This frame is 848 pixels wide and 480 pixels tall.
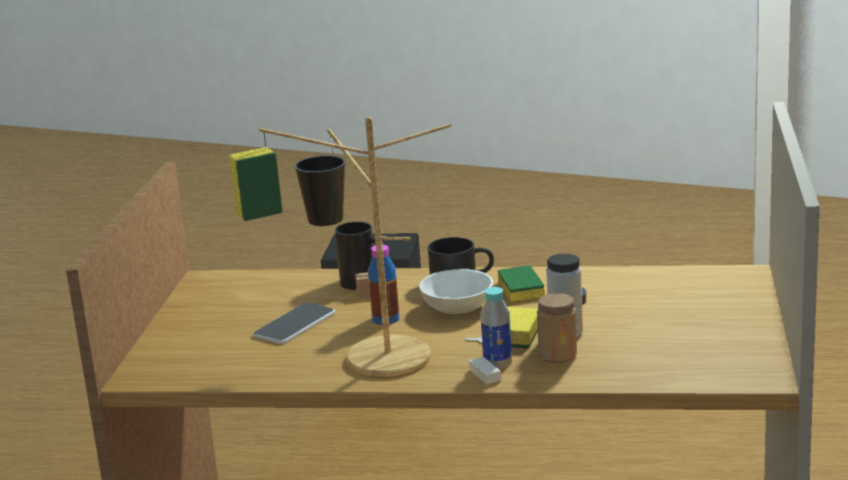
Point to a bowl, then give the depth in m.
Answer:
(455, 290), 2.732 m

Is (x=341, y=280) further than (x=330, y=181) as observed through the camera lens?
Yes

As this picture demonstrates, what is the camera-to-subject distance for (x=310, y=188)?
247.3cm

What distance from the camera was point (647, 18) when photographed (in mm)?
5684

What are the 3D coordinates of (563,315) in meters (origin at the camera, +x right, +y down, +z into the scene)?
(0.233, 0.126, 2.418)

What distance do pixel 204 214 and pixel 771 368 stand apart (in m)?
3.83

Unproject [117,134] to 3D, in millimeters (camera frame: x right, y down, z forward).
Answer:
(-1495, -515, 7054)

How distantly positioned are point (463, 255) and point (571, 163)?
3.38 m

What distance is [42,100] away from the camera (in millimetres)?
7182

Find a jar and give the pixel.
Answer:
[556,328]

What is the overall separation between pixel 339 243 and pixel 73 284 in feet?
1.90

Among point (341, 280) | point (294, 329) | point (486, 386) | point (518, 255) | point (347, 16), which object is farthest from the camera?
point (347, 16)

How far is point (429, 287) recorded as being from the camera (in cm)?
271.3

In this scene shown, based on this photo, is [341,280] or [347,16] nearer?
[341,280]

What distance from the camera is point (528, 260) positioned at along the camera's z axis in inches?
205.70

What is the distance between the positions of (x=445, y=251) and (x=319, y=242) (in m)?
2.74

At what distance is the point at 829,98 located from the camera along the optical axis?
5489 millimetres

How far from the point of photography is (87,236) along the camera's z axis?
5.76 m

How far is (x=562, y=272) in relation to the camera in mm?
2486
